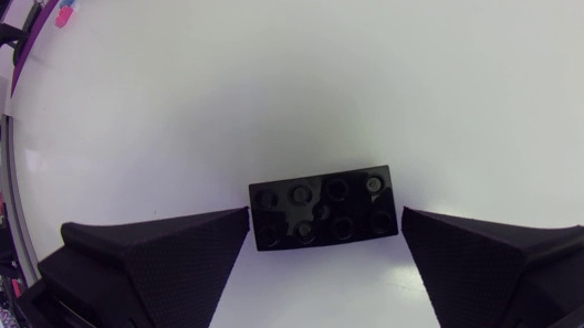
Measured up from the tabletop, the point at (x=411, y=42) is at 0 cm.
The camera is 13 cm above the tabletop.
